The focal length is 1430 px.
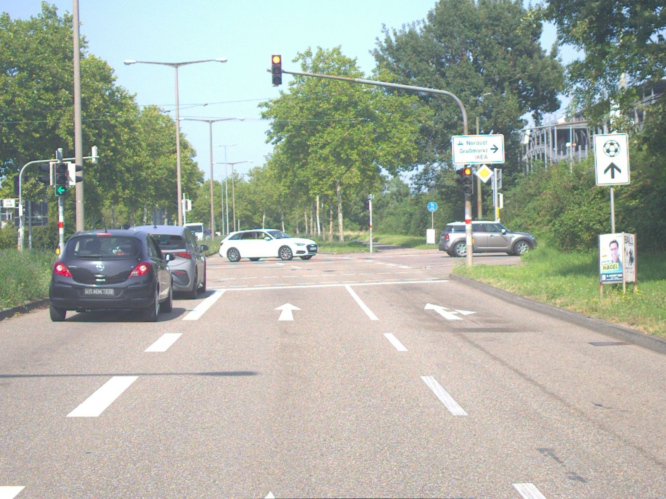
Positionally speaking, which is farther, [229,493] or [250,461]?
[250,461]

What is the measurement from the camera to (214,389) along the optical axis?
13.5 m

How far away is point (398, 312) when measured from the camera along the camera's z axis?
26048 millimetres

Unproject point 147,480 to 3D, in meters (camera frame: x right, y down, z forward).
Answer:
(-1.14, 1.41, 8.77)

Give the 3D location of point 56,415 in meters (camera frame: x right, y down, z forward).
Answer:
(-2.25, 1.35, 11.68)

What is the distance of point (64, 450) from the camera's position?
32.3ft

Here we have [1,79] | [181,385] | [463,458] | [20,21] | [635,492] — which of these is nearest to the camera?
[635,492]

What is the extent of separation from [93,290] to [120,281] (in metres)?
0.49

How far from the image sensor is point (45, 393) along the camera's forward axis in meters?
13.2

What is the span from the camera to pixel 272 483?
8717 millimetres

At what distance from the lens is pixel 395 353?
17.4m

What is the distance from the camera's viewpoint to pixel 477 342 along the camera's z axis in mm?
19288

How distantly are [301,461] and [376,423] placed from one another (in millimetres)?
1826

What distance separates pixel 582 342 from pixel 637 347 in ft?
2.96

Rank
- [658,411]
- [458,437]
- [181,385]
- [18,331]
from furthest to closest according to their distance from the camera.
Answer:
[18,331], [181,385], [658,411], [458,437]

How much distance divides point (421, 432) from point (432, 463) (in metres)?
1.37

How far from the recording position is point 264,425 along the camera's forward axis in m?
11.2

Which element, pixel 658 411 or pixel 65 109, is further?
pixel 65 109

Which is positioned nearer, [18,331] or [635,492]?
[635,492]

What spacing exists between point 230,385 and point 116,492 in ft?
18.5

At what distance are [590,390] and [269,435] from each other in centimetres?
387

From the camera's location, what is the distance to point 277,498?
8.24 meters

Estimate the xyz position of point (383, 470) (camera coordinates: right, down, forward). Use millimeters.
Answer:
(319, 1397, 9069)
